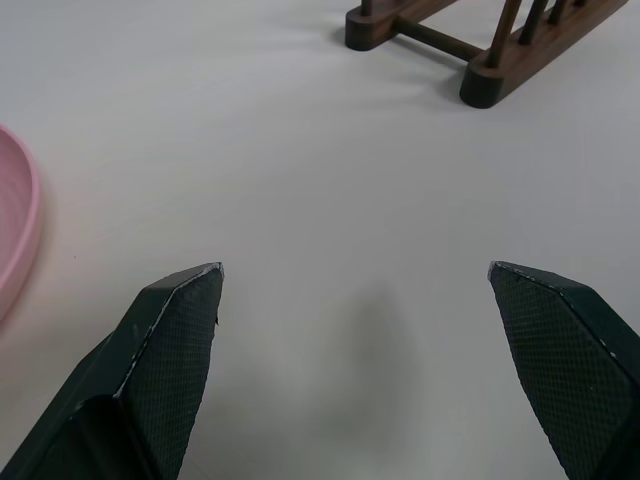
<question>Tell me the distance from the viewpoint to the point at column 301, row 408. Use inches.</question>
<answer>Close to 4.9 in.</answer>
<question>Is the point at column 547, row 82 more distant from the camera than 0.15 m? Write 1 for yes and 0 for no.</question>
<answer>1</answer>
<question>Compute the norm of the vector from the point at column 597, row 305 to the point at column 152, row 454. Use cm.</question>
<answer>Approximately 8.1 cm.</answer>
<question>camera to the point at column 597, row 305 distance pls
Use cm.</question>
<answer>It's roughly 7.0 cm from the lens.</answer>
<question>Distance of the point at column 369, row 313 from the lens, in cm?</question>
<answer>About 15.2 cm from the camera.</answer>
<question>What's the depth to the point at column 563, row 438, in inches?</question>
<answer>The point at column 563, row 438 sits about 2.8 in away.</answer>
